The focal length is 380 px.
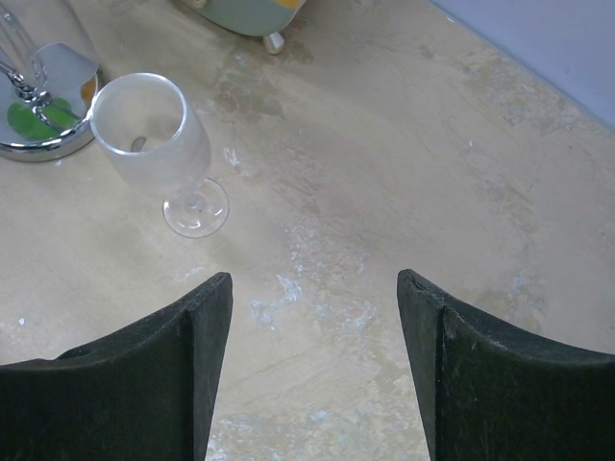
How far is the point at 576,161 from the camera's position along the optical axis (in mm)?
467

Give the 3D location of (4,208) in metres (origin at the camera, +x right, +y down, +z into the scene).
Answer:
(-0.317, -0.027, 0.381)

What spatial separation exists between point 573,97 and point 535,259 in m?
0.240

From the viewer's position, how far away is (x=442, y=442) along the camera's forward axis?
97mm

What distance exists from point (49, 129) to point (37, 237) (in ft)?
0.376

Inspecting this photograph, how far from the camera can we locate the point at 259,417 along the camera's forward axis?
357 mm

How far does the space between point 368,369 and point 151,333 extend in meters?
0.325

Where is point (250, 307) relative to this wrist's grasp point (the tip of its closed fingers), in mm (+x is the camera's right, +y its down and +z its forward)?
(-63, 57, 232)

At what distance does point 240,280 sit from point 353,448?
0.195 metres

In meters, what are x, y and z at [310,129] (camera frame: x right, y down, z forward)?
(-0.004, -0.124, 0.440)

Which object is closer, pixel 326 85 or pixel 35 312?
pixel 35 312

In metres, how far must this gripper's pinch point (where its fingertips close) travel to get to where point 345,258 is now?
0.258

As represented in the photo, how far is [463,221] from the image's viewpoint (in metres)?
0.430

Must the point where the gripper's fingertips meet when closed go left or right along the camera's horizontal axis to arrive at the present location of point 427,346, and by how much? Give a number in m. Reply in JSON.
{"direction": "right", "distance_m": 0.034}

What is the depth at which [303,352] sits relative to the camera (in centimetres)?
37.6

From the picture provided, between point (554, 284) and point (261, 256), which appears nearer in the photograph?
point (261, 256)

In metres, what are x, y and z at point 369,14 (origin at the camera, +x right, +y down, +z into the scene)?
(0.073, -0.291, 0.493)

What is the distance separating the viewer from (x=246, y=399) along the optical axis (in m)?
0.360

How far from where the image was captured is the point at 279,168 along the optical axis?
423mm

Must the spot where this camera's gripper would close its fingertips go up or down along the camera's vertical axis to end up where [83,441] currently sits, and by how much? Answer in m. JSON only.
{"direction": "down", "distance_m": 0.017}

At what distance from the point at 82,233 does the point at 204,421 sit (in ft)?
1.128

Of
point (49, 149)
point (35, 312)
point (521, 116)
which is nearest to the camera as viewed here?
point (35, 312)

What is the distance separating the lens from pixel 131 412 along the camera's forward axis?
7.0cm

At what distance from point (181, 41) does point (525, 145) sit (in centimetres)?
44.2

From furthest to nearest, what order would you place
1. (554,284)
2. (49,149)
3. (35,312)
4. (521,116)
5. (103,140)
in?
(521,116) > (554,284) > (49,149) > (35,312) > (103,140)

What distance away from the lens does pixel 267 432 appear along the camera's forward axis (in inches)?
13.92

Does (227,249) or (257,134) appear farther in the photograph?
(257,134)
